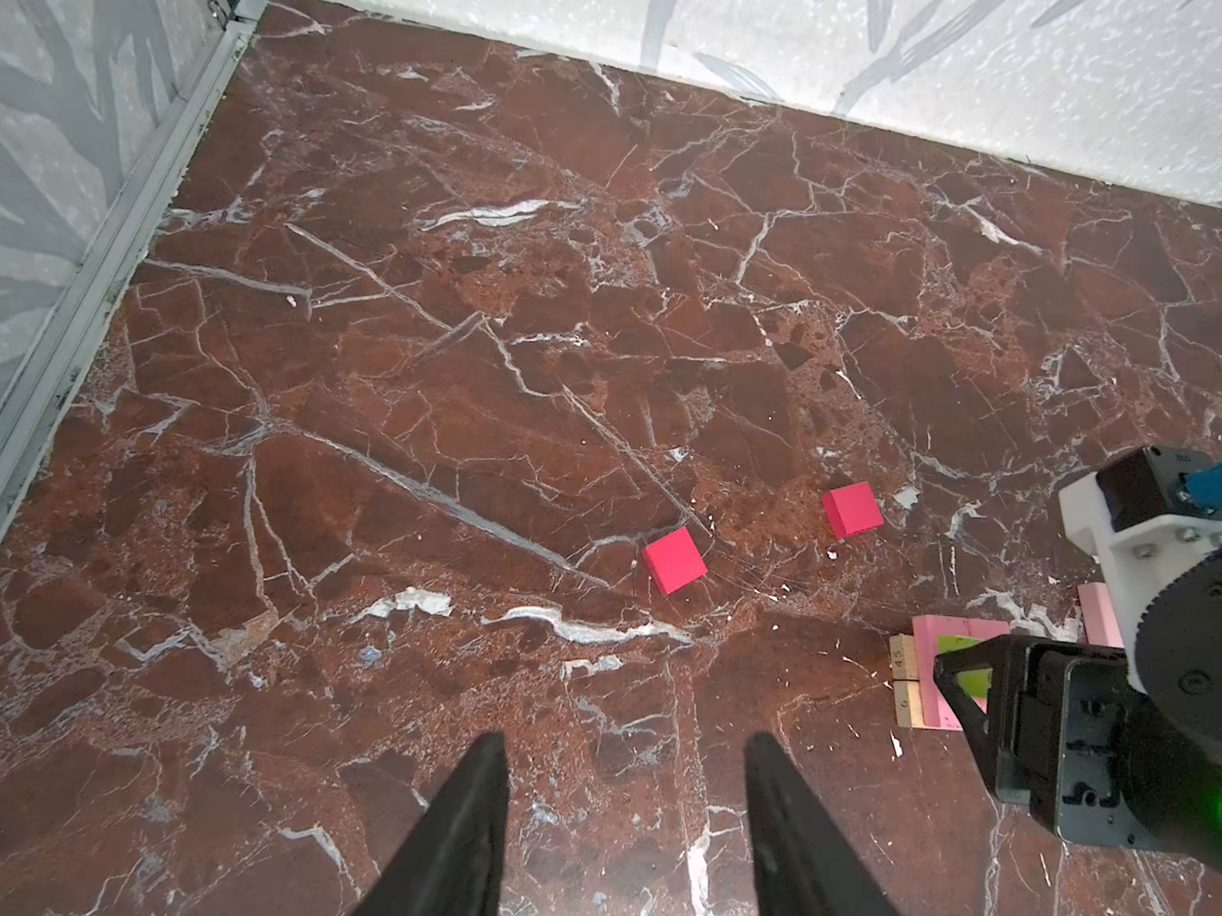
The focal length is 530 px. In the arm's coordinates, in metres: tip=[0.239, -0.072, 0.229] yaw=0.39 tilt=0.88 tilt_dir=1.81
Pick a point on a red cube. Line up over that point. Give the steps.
Red cube: pixel (852, 509)
Going straight down, the gripper lands at: (555, 727)
Error right in the image ≈ 0.192 m
Error up in the image ≈ 0.124 m
Image right, in the arm's axes = (cos(yaw), sin(yaw)) = (cos(0.39), sin(0.39)) = (0.925, 0.380)
Image up, in the arm's axes = (-sin(yaw), cos(yaw)) = (-0.380, 0.925)
Move = error right * image right + error up * image up = 0.192 * (0.925, 0.380) + 0.124 * (-0.380, 0.925) = (0.130, 0.188) m
Target = tip + move = (0.239, -0.072) + (0.130, 0.188) = (0.369, 0.116) m
Distance to move = sqrt(0.130^2 + 0.188^2) = 0.229 m
Lined up to begin with (within 0.02 m)? 0.229 >= 0.02, so no
